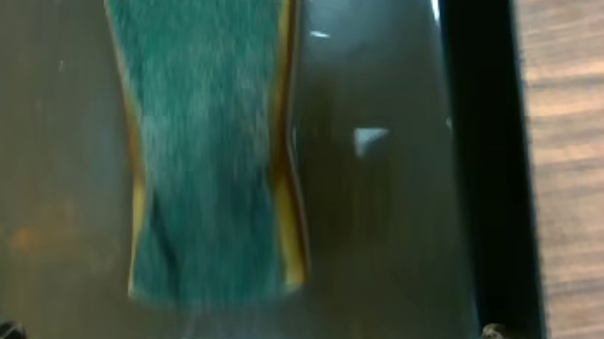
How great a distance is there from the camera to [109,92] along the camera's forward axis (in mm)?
180

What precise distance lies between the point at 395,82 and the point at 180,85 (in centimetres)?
7.0

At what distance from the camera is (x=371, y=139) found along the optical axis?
0.609 ft

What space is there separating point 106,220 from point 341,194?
0.263 feet

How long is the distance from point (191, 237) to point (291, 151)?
0.045 metres

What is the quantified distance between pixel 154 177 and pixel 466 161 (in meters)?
0.097

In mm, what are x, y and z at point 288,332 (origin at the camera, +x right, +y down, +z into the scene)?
(-5, 57, 197)

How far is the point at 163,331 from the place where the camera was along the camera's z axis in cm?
19.6

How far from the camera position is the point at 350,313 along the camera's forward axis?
19.7cm

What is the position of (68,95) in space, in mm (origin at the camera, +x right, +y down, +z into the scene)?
(-78, -24, 179)

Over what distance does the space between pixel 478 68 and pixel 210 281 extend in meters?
0.098

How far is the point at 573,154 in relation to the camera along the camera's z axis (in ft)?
0.629

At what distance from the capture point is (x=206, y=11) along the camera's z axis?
0.150 m

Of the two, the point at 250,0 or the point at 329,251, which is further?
the point at 329,251

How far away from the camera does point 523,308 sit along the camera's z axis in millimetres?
167

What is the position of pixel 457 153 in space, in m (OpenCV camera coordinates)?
(0.050, -0.005, 0.186)

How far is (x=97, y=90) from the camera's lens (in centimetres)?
17.9

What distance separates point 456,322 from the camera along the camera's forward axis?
198 mm

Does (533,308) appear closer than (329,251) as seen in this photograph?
Yes
